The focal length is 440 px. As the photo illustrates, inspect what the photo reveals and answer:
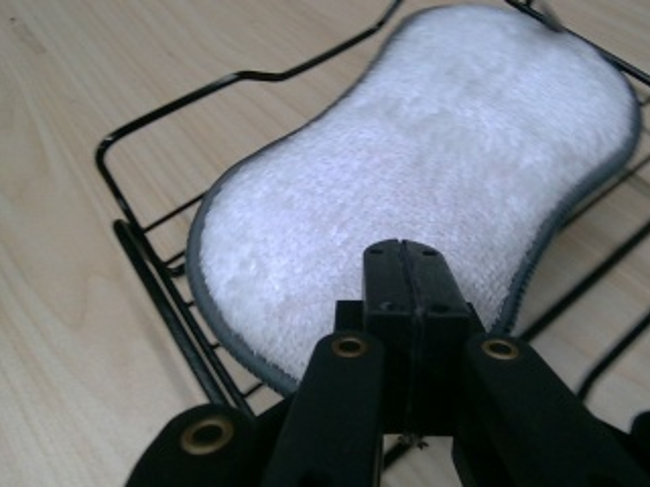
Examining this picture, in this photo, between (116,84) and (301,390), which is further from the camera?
(116,84)

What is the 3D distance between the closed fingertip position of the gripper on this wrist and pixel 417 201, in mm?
19

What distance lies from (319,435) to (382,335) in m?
0.026

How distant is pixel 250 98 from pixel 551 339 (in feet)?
0.596

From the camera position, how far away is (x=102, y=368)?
16.8 centimetres

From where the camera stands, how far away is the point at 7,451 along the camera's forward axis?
0.515ft

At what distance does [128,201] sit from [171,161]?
0.028 m

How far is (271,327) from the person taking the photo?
0.324ft

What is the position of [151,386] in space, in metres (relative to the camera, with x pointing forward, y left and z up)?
(0.162, 0.062, -0.051)

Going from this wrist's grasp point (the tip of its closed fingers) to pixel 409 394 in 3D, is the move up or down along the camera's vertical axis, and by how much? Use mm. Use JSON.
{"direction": "down", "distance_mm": 20}

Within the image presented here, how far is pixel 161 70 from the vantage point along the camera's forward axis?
0.252 m

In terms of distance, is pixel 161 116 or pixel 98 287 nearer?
pixel 98 287

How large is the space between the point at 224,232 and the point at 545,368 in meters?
0.096

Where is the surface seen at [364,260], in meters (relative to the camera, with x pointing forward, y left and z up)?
(0.094, -0.009, -0.004)

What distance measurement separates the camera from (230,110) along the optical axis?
0.231 meters

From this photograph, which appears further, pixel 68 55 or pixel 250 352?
pixel 68 55

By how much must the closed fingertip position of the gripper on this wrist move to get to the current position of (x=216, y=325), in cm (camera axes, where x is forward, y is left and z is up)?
(1.3, 4.6, -1.6)

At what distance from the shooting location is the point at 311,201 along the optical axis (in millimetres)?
126

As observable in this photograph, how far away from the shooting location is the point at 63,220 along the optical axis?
205 millimetres

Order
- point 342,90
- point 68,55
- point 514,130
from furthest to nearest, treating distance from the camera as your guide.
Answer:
1. point 68,55
2. point 342,90
3. point 514,130

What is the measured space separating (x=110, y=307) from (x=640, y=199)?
0.222m

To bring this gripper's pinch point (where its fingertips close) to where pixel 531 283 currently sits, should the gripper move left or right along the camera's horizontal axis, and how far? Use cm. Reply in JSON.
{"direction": "right", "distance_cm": 6.2}

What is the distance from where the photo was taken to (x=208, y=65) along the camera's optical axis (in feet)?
0.821

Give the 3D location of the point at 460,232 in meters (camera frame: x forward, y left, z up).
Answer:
(0.112, -0.035, 0.003)

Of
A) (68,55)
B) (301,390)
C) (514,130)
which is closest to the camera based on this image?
(301,390)

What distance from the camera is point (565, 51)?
0.509ft
